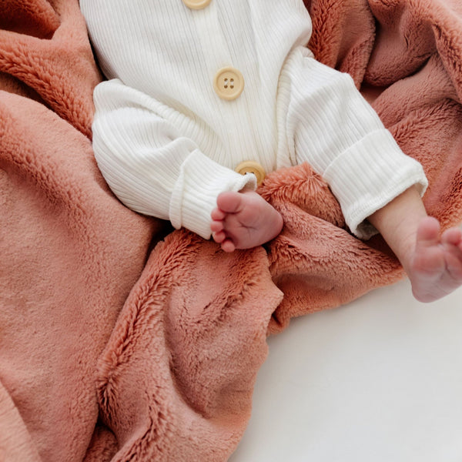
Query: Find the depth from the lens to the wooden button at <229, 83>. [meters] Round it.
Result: It's about 0.62m away.
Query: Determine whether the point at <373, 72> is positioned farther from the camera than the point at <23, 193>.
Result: yep
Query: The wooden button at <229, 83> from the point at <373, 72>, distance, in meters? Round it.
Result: Close to 0.14m.
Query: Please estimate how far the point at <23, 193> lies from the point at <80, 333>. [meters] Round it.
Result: Approximately 0.11m.
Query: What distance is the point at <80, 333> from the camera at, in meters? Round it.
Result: I'd say 0.57m.
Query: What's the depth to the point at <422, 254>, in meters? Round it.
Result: Roughly 0.53m.
